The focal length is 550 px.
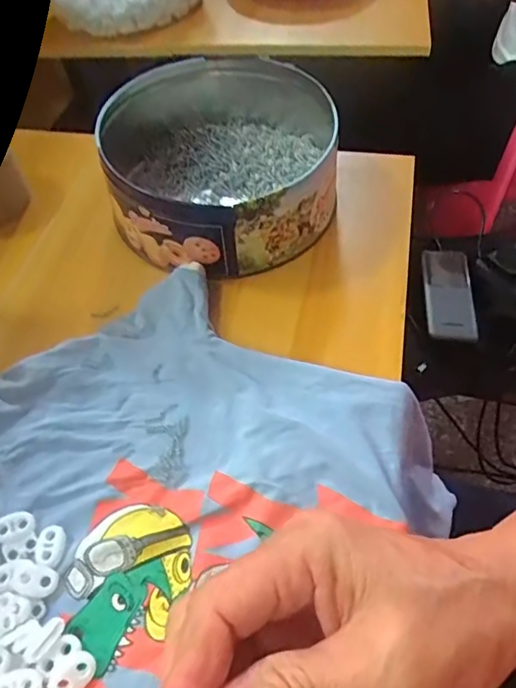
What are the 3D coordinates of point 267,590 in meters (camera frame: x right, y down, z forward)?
(0.003, 0.078, 0.174)

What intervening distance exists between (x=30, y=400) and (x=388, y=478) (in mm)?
230

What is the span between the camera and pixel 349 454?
1.056ft

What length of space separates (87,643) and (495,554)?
0.665 feet

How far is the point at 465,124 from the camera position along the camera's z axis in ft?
2.271

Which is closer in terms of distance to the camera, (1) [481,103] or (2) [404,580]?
(2) [404,580]

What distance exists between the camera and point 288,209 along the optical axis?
1.250 ft

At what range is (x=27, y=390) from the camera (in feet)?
1.171

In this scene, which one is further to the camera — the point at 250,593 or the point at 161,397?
the point at 161,397

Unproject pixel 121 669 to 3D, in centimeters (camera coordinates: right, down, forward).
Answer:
(-6.7, 15.9, 26.8)

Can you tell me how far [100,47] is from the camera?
683 millimetres

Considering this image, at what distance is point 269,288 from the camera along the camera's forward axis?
0.410 meters

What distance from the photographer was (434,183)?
838 mm

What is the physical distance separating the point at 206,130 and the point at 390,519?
0.384 meters

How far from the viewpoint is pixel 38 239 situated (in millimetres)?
459

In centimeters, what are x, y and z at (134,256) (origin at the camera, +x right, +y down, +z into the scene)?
(-9.8, -7.0, 43.5)

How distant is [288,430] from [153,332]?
0.120m

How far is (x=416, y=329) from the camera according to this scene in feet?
1.894

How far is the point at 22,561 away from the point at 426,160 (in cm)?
73.0

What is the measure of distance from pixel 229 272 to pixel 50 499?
0.196 metres

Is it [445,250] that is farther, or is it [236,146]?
[445,250]

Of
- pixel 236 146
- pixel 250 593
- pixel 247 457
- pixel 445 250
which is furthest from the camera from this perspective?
pixel 445 250

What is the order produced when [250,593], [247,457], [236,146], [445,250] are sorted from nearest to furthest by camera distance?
[250,593] → [247,457] → [236,146] → [445,250]
